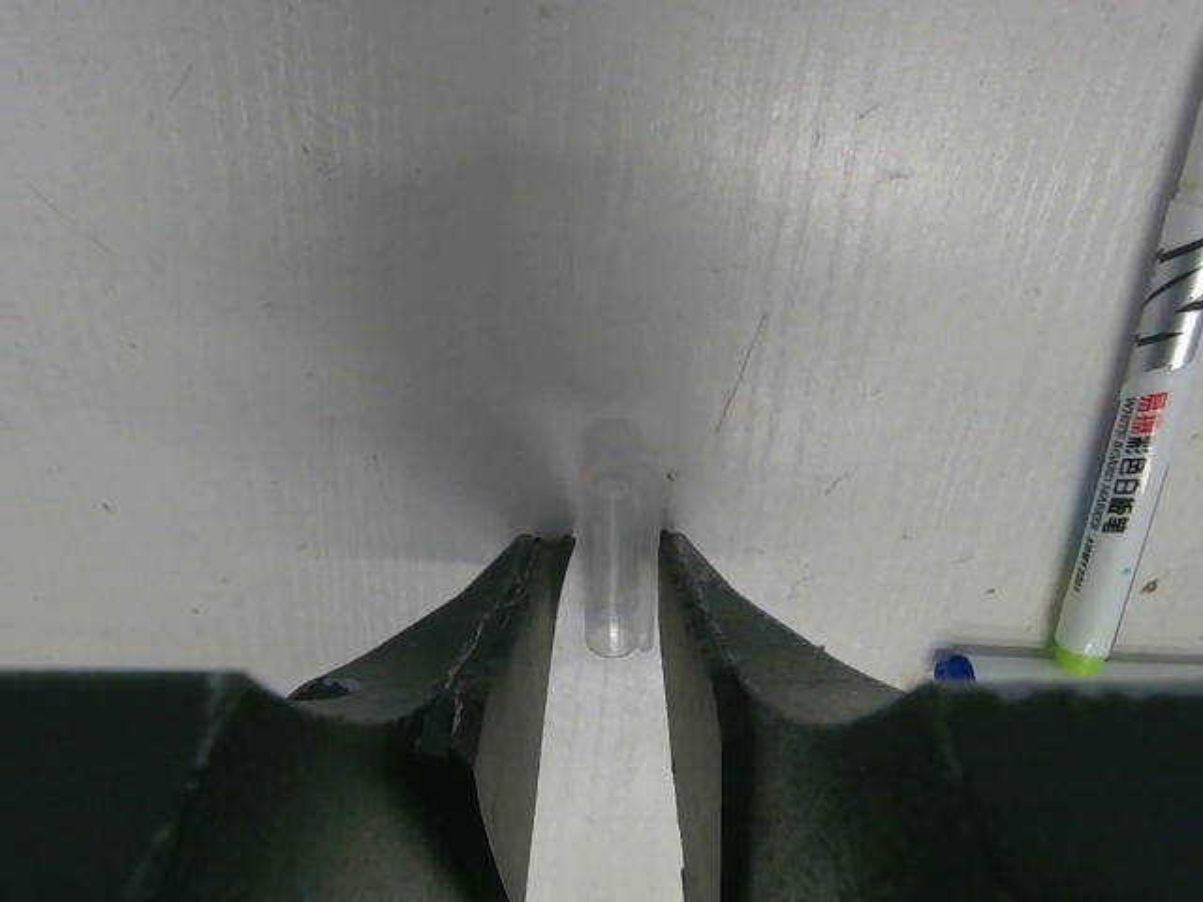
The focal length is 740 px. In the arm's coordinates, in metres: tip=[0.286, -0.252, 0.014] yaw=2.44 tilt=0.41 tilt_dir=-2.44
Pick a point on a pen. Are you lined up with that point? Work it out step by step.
Pen: at (1155, 395)
Going straight down, the gripper lands at: (602, 542)
Gap right in the picture ≈ 0.097 m
Gap up in the picture ≈ 0.035 m
Picture right, in the arm's axes = (cos(yaw), sin(yaw)) = (cos(2.44), sin(2.44)) = (-0.764, 0.645)
Picture up, in the arm's axes = (-sin(yaw), cos(yaw)) = (-0.645, -0.764)
Move = gap right × picture right + gap up × picture up = 0.097 × (-0.764, 0.645) + 0.035 × (-0.645, -0.764) = (-0.097, 0.036) m
New position = tip + move = (0.286, -0.252) + (-0.097, 0.036) = (0.189, -0.216) m
Length of the move = √((-0.097)² + 0.036²) = 0.103 m
Lined up (within 0.02 m)? 0.103 ≥ 0.02, so no
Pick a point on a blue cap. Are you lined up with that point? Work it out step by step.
Blue cap: at (950, 666)
Going straight down, the gripper lands at: (602, 542)
Gap right in the picture ≈ 0.078 m
Gap up in the picture ≈ -0.032 m
Picture right, in the arm's axes = (cos(yaw), sin(yaw)) = (cos(2.44), sin(2.44)) = (-0.764, 0.645)
Picture up, in the arm's axes = (-sin(yaw), cos(yaw)) = (-0.645, -0.764)
Move = gap right × picture right + gap up × picture up = 0.078 × (-0.764, 0.645) + (-0.032) × (-0.645, -0.764) = (-0.039, 0.075) m
New position = tip + move = (0.286, -0.252) + (-0.039, 0.075) = (0.247, -0.177) m
Length of the move = √((-0.039)² + 0.075²) = 0.085 m
Lined up (within 0.02 m)? 0.085 ≥ 0.02, so no
